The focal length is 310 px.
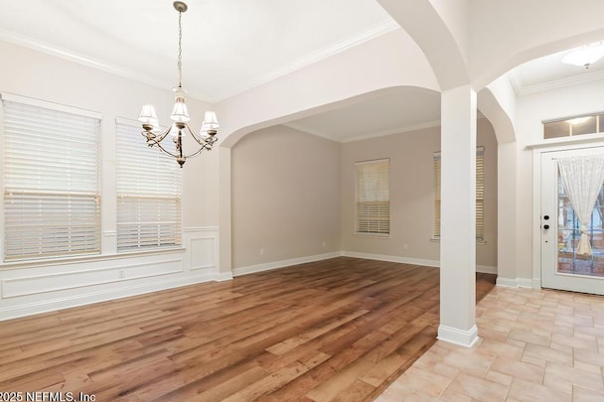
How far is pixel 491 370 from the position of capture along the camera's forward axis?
7.76ft

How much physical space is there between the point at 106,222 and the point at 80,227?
11.6 inches

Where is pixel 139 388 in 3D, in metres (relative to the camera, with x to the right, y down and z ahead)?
(-1.12, 1.30, 2.13)

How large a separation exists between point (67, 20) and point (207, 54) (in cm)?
142

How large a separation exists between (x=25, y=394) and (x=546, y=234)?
6289 millimetres

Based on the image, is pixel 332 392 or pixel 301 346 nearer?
pixel 332 392

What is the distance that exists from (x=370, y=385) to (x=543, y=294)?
385 cm

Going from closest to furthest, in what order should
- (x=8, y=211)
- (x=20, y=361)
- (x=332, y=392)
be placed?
1. (x=332, y=392)
2. (x=20, y=361)
3. (x=8, y=211)

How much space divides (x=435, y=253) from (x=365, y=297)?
2958 mm

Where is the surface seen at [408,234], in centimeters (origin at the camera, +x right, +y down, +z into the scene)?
(242, 77, 700)

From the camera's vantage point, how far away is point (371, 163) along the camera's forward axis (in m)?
7.76

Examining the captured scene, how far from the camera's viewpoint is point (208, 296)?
14.5 feet

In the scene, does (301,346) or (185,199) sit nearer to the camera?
(301,346)

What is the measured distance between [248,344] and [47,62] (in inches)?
163

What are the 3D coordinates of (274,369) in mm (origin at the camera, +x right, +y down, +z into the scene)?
(-211, 1305, 2374)

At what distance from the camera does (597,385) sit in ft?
7.17

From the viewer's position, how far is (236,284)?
202 inches

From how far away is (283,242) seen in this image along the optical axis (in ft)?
22.2

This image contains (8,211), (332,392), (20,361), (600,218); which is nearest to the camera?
(332,392)

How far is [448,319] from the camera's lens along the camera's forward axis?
9.45 ft

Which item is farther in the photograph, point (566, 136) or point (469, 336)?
point (566, 136)

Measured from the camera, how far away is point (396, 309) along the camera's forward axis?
383 cm

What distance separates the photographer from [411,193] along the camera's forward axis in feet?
22.9
